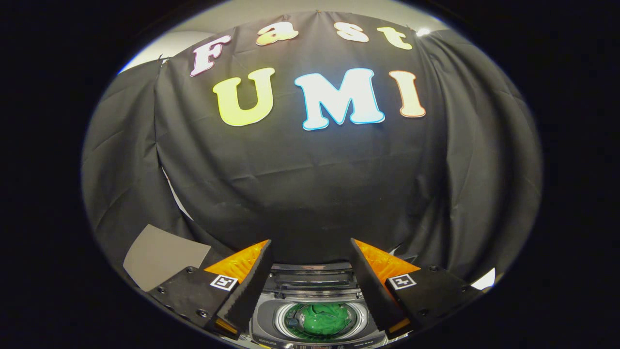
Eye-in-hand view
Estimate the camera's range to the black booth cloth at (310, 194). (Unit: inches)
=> 30.8 inches
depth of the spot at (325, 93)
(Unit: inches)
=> 23.0 inches
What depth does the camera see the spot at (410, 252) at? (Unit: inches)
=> 33.7 inches
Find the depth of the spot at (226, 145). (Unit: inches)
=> 27.2 inches
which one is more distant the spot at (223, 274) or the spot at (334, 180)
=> the spot at (334, 180)
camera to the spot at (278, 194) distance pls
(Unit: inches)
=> 31.2 inches
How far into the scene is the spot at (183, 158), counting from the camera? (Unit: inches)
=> 25.8 inches
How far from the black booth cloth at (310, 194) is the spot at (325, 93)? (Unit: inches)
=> 21.7 inches
